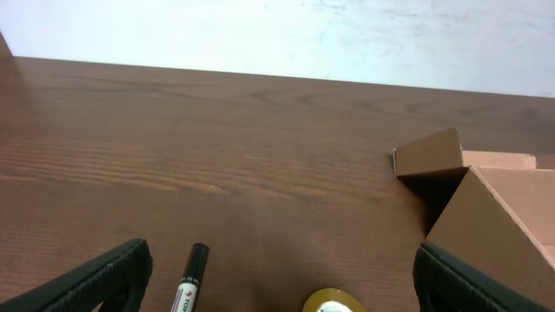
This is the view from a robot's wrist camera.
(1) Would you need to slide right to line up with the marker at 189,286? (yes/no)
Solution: no
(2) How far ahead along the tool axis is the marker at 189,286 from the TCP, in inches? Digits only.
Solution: 3.4
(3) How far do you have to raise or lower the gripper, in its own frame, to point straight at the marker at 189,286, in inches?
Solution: down by 4.8
